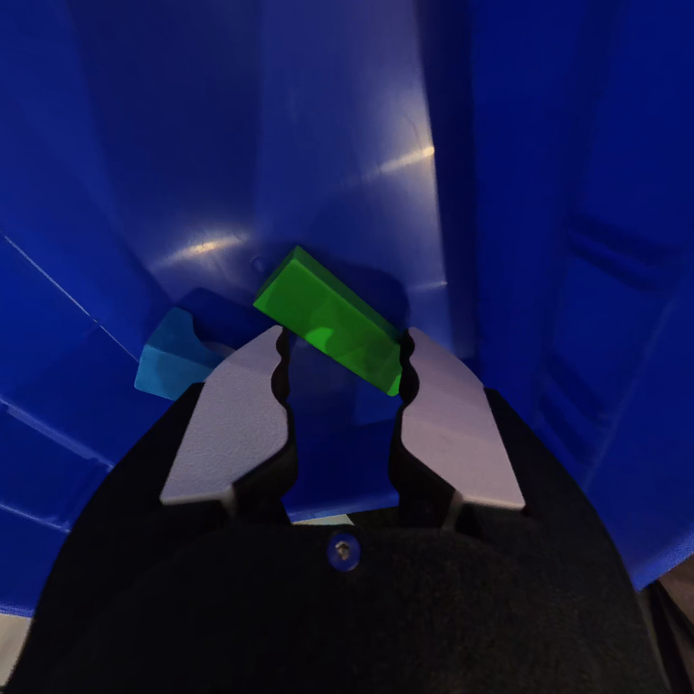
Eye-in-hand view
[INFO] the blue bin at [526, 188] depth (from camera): 8 cm
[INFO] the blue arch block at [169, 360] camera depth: 12 cm
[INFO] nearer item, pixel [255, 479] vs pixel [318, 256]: pixel [255, 479]
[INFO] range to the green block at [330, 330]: 13 cm
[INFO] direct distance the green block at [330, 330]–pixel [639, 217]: 10 cm
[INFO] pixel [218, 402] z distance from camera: 8 cm
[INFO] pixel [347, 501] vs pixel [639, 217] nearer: pixel [639, 217]
